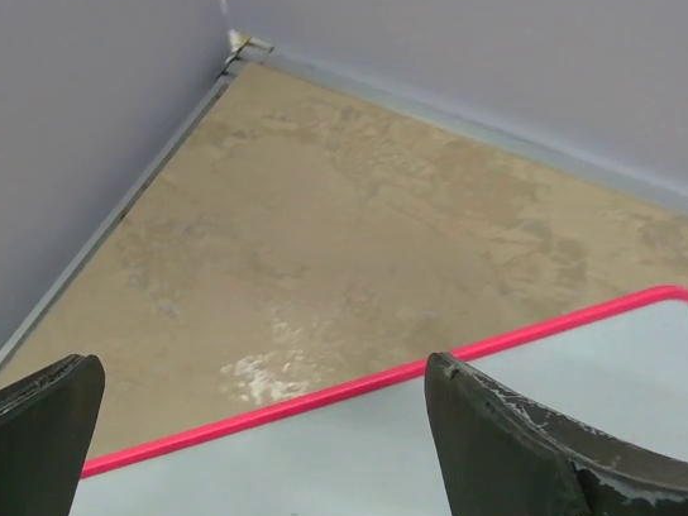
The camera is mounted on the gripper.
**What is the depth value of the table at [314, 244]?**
The table at [314, 244] sits about 553 millimeters away.

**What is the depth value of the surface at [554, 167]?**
The surface at [554, 167] sits about 598 millimeters away.

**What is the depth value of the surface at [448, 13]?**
The surface at [448, 13] sits about 551 millimeters away.

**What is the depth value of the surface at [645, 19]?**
The surface at [645, 19] sits about 476 millimeters away.

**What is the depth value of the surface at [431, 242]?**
The surface at [431, 242] sits about 554 millimeters away.

